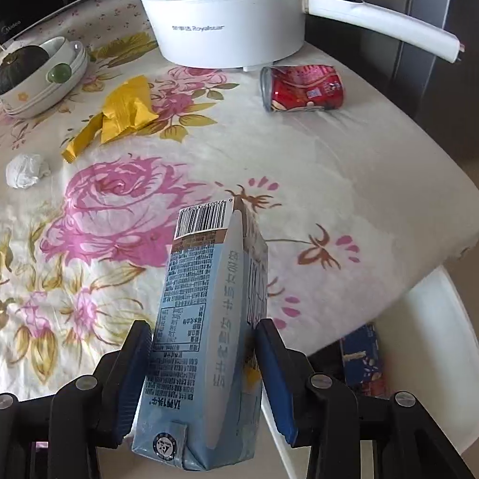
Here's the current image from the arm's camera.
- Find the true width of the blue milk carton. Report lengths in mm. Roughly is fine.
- About 40 mm.
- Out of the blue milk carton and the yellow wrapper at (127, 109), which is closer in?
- The blue milk carton.
